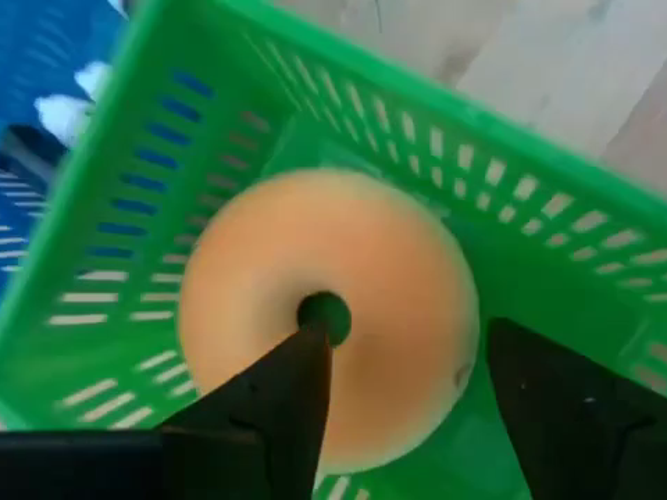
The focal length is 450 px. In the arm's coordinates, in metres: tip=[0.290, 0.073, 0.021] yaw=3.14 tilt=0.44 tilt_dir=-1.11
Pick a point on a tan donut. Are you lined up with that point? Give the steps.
Tan donut: pixel (363, 252)
Going straight down, the gripper lands at: (408, 333)
Error right in the picture ≈ -0.010 m
Error up in the picture ≈ 0.020 m
Picture right, in the arm's axes = (cos(yaw), sin(yaw)) = (cos(3.14), sin(3.14)) = (-1.000, 0.002)
Picture up, in the arm's axes = (-sin(yaw), cos(yaw)) = (-0.002, -1.000)
Move = error right · picture right + error up · picture up = -0.010 · (-1.000, 0.002) + 0.020 · (-0.002, -1.000) = (0.010, -0.020) m
Goal = tip + move = (0.290, 0.073) + (0.010, -0.020) = (0.300, 0.053) m
Length of the move = √(0.010² + (-0.020)²) = 0.022 m
Lined up (within 0.02 m)? 0.022 ≥ 0.02, so no
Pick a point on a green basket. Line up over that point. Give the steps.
Green basket: pixel (585, 236)
Going straight down, the gripper lands at: (408, 333)
Error right in the picture ≈ 0.041 m
Error up in the picture ≈ 0.023 m
Picture right, in the arm's axes = (cos(yaw), sin(yaw)) = (cos(3.14), sin(3.14)) = (-1.000, 0.002)
Picture up, in the arm's axes = (-sin(yaw), cos(yaw)) = (-0.002, -1.000)
Move = error right · picture right + error up · picture up = 0.041 · (-1.000, 0.002) + 0.023 · (-0.002, -1.000) = (-0.041, -0.023) m
Goal = tip + move = (0.290, 0.073) + (-0.041, -0.023) = (0.249, 0.050) m
Length of the move = √((-0.041)² + (-0.023)²) = 0.047 m
Lined up to begin with (within 0.02 m)? 0.047 ≥ 0.02, so no
